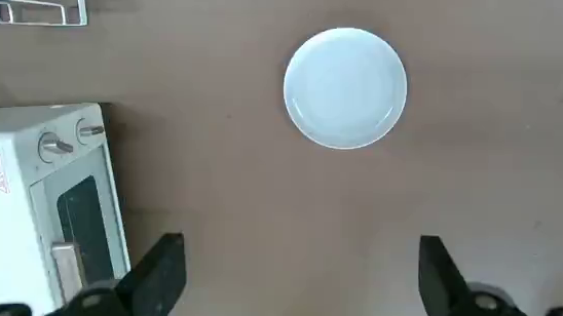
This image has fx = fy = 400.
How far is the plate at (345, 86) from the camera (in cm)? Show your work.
Real size ≈ 18.3 cm
Opposite edges: (284, 88), (406, 88)
Size in the image = 406 - 284 = 122 px
Depth = focal length * real size / size in the image = 400 * 18.3 / 122 = 60.0 cm
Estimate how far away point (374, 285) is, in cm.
69.1
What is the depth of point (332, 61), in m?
0.597
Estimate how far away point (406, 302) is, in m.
0.698
